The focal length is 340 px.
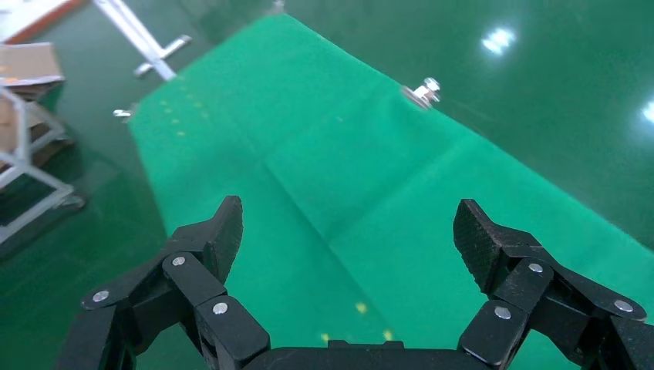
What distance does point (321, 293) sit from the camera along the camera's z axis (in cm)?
55.8

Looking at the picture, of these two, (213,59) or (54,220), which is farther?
(54,220)

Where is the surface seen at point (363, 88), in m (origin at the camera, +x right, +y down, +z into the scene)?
(0.075, -0.220, 0.735)

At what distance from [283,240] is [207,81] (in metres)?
0.591

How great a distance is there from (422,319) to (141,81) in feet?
7.795

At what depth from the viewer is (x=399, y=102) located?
680 millimetres

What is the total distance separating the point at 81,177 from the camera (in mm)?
1901

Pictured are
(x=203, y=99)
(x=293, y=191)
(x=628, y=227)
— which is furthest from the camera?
(x=203, y=99)

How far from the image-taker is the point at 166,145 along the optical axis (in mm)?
876

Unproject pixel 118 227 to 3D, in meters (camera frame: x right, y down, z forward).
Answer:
(-1.010, 0.187, 1.600)

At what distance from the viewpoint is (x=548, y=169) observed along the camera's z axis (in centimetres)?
53.1

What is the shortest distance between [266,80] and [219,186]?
31.6cm

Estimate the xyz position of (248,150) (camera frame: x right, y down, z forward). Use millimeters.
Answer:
(-185, -87, 773)

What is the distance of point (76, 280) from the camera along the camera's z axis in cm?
152.7

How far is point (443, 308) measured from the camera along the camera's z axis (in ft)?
1.591

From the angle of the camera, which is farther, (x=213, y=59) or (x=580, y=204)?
(x=213, y=59)

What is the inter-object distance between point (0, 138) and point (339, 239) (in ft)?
5.902

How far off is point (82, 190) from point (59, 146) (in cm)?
51.6

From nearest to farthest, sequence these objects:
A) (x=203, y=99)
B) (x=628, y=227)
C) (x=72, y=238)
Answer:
(x=628, y=227) → (x=203, y=99) → (x=72, y=238)

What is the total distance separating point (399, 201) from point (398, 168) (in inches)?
2.63

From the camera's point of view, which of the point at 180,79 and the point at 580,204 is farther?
the point at 180,79

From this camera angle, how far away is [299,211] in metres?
0.645

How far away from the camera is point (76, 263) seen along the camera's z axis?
1581 mm
